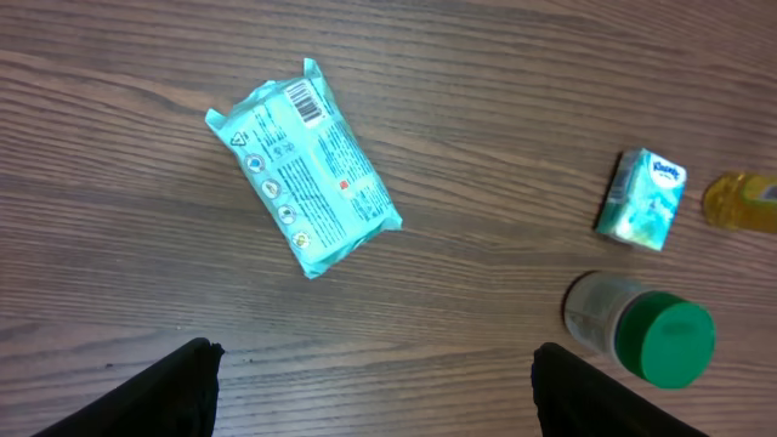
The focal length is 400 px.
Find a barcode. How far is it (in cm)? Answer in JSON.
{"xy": [300, 92], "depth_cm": 25.2}
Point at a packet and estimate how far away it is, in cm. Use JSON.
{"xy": [284, 132], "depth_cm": 25.4}
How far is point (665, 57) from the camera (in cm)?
34.0
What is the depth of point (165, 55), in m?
0.248
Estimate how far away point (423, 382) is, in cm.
32.5
